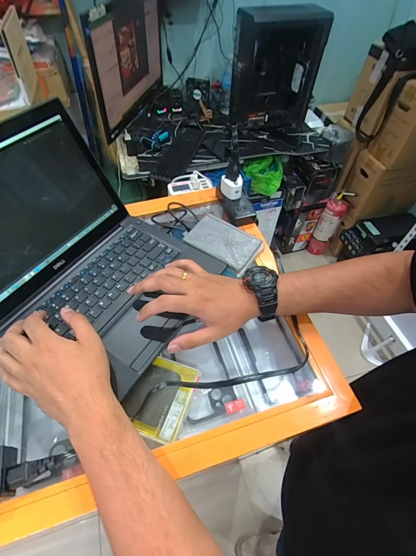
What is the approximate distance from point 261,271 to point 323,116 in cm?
170.1

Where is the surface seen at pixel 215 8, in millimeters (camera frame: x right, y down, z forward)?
(33, -1248, 1333)

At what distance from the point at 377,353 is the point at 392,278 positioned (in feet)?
4.783

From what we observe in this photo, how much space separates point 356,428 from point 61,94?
1.494 metres

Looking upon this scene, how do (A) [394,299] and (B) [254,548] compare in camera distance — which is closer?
(A) [394,299]

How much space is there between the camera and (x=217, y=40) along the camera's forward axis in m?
1.462

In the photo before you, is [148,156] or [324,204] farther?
[324,204]

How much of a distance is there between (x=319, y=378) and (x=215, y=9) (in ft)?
5.557

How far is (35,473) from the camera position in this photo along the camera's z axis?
28.6 centimetres

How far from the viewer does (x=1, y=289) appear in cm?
38.9

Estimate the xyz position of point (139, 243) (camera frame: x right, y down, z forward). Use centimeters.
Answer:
(-11.5, -5.7, 47.8)

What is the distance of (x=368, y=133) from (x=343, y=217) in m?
0.476

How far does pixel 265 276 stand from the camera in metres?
0.386

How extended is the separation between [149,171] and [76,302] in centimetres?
94.1

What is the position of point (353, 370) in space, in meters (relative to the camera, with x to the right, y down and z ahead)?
(0.837, 0.531, 1.605)

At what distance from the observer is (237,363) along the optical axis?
1.391ft

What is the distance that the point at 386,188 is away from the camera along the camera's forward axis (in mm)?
1621

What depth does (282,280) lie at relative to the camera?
390 millimetres

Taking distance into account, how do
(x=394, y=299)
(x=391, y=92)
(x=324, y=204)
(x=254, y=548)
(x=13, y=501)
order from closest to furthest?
(x=13, y=501) → (x=394, y=299) → (x=254, y=548) → (x=391, y=92) → (x=324, y=204)

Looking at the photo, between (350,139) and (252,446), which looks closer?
(252,446)

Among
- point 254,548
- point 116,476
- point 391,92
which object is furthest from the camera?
point 391,92

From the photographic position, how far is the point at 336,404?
347 mm

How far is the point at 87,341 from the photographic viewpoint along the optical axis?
12.78 inches
